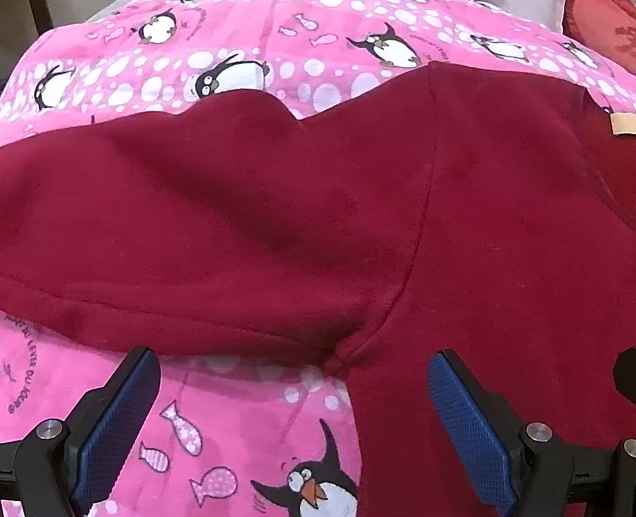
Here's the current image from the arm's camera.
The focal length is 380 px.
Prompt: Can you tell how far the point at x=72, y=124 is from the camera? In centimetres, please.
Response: 21.1 centimetres.

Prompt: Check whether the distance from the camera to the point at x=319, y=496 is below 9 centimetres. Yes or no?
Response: No.

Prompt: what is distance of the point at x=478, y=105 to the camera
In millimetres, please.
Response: 195 millimetres.

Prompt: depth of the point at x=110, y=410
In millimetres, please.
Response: 76 millimetres.

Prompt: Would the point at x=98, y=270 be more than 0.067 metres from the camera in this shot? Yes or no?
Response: Yes.

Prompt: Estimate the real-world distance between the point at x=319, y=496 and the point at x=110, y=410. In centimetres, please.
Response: 9.3 centimetres.

